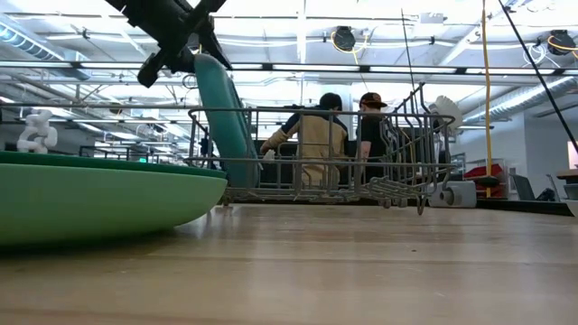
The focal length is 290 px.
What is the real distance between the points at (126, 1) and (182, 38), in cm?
7.9
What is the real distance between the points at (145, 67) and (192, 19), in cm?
9.4
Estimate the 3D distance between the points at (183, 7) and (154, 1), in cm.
5.2
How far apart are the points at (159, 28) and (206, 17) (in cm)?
6.3
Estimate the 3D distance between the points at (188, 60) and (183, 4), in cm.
7.4
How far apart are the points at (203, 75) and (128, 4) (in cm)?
12.6
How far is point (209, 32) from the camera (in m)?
0.393
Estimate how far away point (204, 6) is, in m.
0.371
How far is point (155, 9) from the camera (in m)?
0.369
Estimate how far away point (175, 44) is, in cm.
40.9
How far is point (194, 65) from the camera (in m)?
0.432
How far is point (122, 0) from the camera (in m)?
0.355
